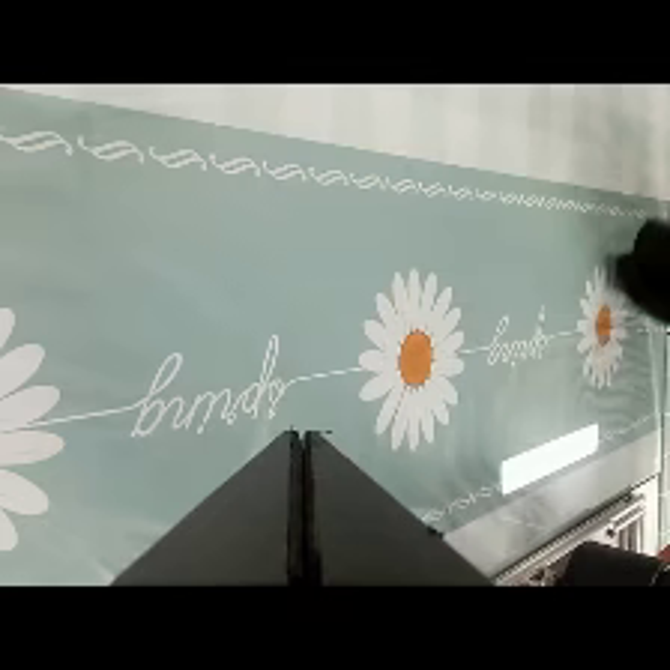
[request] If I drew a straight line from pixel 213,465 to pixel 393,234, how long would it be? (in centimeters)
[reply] Best guess: 19.0 cm.
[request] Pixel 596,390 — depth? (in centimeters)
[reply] Around 68.6 cm.
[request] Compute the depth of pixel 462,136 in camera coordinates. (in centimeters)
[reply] It's 50.3 cm away.
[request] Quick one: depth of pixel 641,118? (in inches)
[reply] 28.7 in or so.
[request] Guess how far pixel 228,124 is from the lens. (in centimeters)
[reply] Around 35.7 cm.
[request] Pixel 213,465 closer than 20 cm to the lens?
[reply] nope
